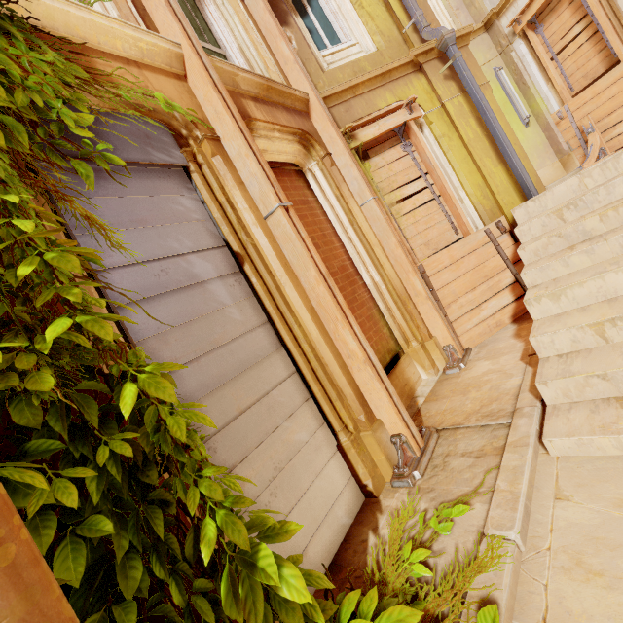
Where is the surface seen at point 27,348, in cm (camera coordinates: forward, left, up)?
(129, 118, -16)

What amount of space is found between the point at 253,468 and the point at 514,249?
5.29 m

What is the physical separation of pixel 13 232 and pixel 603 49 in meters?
11.0

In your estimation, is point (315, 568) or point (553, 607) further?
point (315, 568)

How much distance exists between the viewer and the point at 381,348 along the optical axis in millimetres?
4520

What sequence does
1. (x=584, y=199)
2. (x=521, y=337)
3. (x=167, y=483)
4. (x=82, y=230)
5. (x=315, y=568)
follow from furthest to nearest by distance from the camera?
(x=521, y=337) → (x=584, y=199) → (x=315, y=568) → (x=82, y=230) → (x=167, y=483)

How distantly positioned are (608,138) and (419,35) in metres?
5.56

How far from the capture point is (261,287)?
2.94m

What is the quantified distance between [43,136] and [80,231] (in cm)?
58

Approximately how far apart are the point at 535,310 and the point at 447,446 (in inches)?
68.6

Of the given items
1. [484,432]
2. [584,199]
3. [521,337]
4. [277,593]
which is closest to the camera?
[277,593]

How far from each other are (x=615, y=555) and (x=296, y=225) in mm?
3099

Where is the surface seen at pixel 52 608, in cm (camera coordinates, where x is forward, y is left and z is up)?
(82, 68, -78)

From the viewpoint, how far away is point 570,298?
312 cm

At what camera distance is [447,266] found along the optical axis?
17.3 feet

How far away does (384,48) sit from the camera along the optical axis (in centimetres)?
548

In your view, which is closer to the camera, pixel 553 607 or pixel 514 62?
pixel 553 607

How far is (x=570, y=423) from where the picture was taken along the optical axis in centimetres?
237

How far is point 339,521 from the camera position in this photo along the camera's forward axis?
266cm

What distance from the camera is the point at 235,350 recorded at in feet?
8.54

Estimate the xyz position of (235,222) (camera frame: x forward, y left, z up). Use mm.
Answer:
(3000, 736, 858)

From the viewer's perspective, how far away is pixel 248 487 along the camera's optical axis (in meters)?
2.25

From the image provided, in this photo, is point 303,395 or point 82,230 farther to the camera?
point 303,395
